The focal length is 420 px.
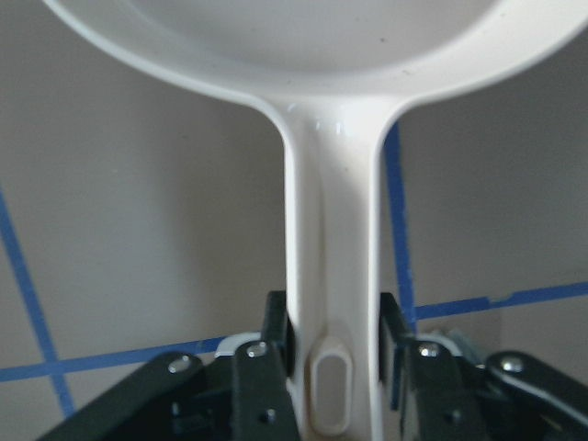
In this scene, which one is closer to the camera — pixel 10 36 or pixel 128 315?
pixel 10 36

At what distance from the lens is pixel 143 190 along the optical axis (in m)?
0.267

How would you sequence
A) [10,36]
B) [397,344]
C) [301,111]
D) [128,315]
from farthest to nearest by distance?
[128,315] > [10,36] > [301,111] > [397,344]

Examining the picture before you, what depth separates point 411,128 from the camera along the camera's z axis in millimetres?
261

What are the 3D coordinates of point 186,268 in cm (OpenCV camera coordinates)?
(-7.4, 3.2, 27.9)

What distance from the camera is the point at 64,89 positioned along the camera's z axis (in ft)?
0.823

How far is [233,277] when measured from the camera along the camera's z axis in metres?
0.281

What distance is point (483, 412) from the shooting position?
10.6 centimetres

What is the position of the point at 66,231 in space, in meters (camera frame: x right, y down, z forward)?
(-0.147, 0.007, 0.270)

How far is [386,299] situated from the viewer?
0.473ft

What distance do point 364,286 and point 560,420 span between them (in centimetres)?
6.7

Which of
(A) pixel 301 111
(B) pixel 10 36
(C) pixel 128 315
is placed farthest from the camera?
(C) pixel 128 315

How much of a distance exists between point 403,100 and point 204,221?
0.549 ft

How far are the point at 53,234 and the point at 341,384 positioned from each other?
0.708ft

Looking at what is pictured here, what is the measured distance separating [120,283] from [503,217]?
0.254 meters

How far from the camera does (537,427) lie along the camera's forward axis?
3.89 inches

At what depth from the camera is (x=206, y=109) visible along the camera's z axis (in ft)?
0.842

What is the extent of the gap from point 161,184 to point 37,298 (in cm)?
11.4

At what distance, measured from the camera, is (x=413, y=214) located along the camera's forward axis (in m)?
0.275

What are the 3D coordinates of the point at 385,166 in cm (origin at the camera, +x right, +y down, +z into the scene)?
(5.5, -3.3, 26.7)

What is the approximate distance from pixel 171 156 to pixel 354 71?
12.9 centimetres

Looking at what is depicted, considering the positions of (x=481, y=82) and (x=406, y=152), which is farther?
(x=406, y=152)
